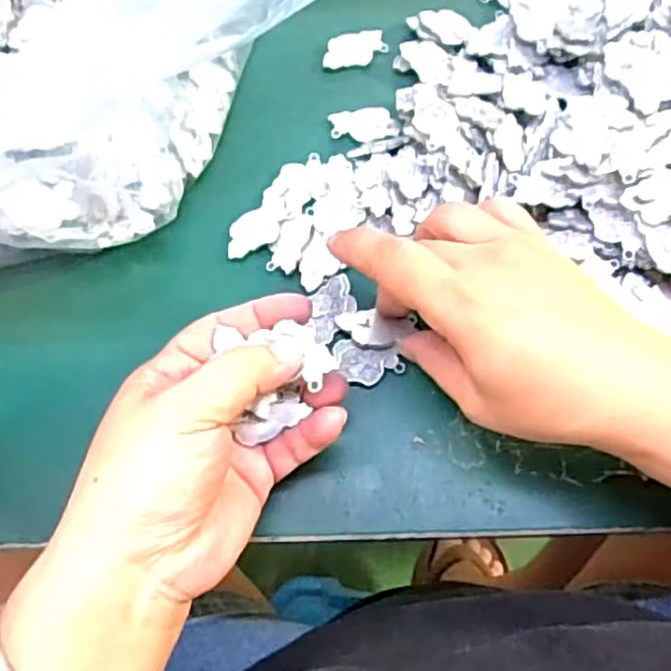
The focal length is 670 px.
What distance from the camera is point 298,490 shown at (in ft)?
0.961

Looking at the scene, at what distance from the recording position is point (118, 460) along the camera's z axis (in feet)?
0.733

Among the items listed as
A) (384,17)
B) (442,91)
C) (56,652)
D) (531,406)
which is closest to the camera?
(56,652)

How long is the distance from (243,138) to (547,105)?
6.19 inches

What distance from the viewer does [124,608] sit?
8.61 inches

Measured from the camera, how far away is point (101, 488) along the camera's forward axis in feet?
0.721

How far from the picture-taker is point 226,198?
345mm

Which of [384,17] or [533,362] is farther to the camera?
[384,17]

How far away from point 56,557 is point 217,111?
236 mm

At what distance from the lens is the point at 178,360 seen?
10.47 inches

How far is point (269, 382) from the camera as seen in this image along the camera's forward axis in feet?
0.804

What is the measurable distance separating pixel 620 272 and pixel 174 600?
23.6 cm

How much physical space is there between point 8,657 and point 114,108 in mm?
248

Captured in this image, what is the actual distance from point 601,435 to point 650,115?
0.162 meters

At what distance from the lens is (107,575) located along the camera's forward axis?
0.705ft

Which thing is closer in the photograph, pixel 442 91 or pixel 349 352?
pixel 349 352

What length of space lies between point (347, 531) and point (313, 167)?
0.182 metres

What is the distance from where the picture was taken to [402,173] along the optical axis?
1.084 ft

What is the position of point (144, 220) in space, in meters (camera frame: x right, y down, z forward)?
(-0.092, -0.056, 0.325)

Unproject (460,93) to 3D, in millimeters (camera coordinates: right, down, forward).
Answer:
(65, -126, 351)

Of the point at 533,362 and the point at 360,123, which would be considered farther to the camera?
the point at 360,123

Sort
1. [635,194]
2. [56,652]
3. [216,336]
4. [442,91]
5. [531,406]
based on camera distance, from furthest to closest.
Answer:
[442,91]
[635,194]
[216,336]
[531,406]
[56,652]

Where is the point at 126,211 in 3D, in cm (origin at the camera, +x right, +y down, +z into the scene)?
(-10.1, -6.0, 32.5)
